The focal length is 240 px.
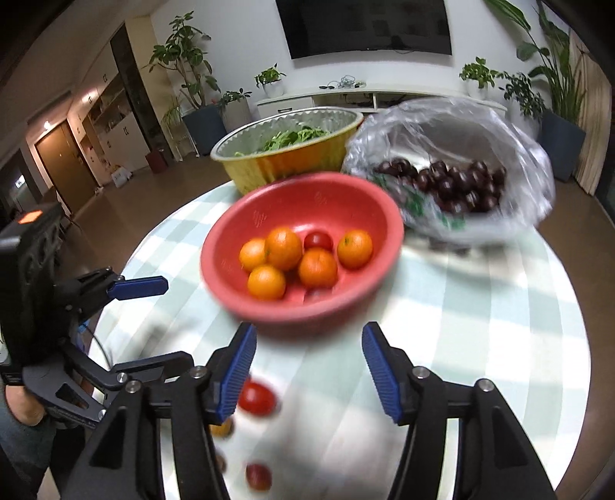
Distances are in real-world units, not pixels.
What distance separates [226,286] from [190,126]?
2563 millimetres

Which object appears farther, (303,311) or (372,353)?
(303,311)

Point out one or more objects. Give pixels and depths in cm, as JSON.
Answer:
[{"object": "small red tomato", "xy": [318, 241], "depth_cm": 24.3}]

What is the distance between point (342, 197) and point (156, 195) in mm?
2359

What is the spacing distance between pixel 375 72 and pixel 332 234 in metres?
1.984

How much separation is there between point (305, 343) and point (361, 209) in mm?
153

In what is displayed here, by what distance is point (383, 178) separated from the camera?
228 mm

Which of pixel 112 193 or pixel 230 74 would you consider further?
pixel 112 193

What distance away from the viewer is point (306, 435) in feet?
0.482

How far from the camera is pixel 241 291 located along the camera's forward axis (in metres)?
0.217

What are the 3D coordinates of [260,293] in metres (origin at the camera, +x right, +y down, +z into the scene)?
(-0.045, 0.024, 0.215)

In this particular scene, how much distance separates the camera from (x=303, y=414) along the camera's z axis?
159 mm

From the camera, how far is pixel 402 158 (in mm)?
295

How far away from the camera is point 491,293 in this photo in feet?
0.611

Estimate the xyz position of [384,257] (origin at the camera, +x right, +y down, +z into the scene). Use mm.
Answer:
(58, -8, 172)

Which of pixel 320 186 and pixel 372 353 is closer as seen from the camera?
pixel 372 353

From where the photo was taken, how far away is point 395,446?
0.127m

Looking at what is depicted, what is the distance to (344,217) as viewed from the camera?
0.901 ft
